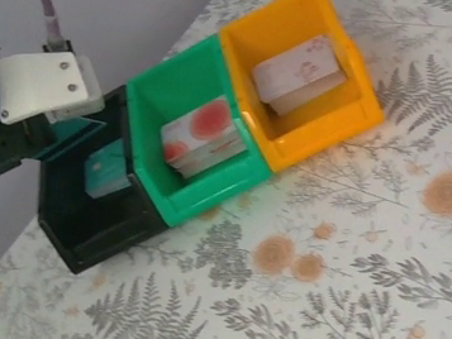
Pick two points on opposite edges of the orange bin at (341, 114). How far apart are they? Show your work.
Actual size ≈ 12.2 cm
Edges: (239, 105), (356, 46)
Apparent size = sqrt((356 - 239)^2 + (105 - 46)^2) = 131 px
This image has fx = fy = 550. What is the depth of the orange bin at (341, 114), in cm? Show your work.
Distance from the camera = focal length * actual size / apparent size = 550 * 12.2 / 131 = 51.2 cm
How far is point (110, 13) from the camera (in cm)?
71.7
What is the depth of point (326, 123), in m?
0.518
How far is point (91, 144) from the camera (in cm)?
66.4
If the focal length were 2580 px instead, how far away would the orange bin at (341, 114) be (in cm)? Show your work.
Distance from the camera = focal length * actual size / apparent size = 2580 * 12.2 / 131 = 240.3 cm
